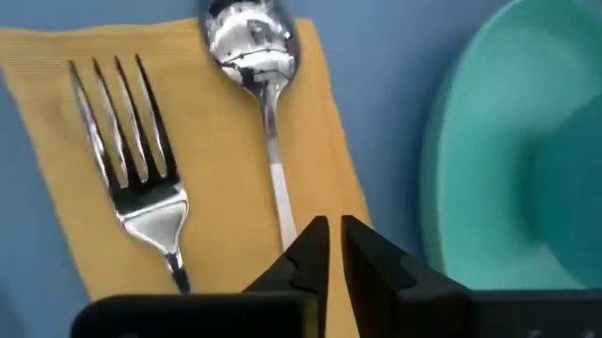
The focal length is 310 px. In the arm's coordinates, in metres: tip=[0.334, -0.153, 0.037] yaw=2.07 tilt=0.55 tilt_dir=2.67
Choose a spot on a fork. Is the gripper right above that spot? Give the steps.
Fork: pixel (149, 194)
Where the gripper would land: (291, 211)
Error right in the image ~ -0.059 m
Error up in the image ~ 0.011 m
Image right, in the arm's axes = (cos(yaw), sin(yaw)) = (cos(2.07), sin(2.07)) = (-0.479, 0.878)
Image up, in the arm's axes = (-sin(yaw), cos(yaw)) = (-0.878, -0.479)
Move = error right * image right + error up * image up = -0.059 * (-0.479, 0.878) + 0.011 * (-0.878, -0.479) = (0.019, -0.057) m
Target = tip + move = (0.334, -0.153) + (0.019, -0.057) = (0.353, -0.210) m
Length of the move = sqrt(0.019**2 + (-0.057)**2) = 0.060 m
Lined up (within 0.02 m)? 0.060 >= 0.02, so no
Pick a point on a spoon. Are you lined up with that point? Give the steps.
Spoon: pixel (251, 47)
Where the gripper would land: (291, 211)
Error right in the image ~ -0.017 m
Error up in the image ~ 0.073 m
Image right, in the arm's axes = (cos(yaw), sin(yaw)) = (cos(2.07), sin(2.07)) = (-0.479, 0.878)
Image up, in the arm's axes = (-sin(yaw), cos(yaw)) = (-0.878, -0.479)
Move = error right * image right + error up * image up = -0.017 * (-0.479, 0.878) + 0.073 * (-0.878, -0.479) = (-0.056, -0.050) m
Target = tip + move = (0.334, -0.153) + (-0.056, -0.050) = (0.278, -0.203) m
Length of the move = sqrt((-0.056)**2 + (-0.050)**2) = 0.075 m
Lined up (within 0.02 m)? 0.075 >= 0.02, so no
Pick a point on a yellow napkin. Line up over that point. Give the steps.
Yellow napkin: pixel (216, 161)
Where the gripper would land: (291, 211)
Error right in the image ~ -0.033 m
Error up in the image ~ 0.024 m
Image right, in the arm's axes = (cos(yaw), sin(yaw)) = (cos(2.07), sin(2.07)) = (-0.479, 0.878)
Image up, in the arm's axes = (-sin(yaw), cos(yaw)) = (-0.878, -0.479)
Move = error right * image right + error up * image up = -0.033 * (-0.479, 0.878) + 0.024 * (-0.878, -0.479) = (-0.005, -0.040) m
Target = tip + move = (0.334, -0.153) + (-0.005, -0.040) = (0.329, -0.193) m
Length of the move = sqrt((-0.005)**2 + (-0.040)**2) = 0.040 m
Lined up already (within 0.02 m)? 0.040 >= 0.02, so no
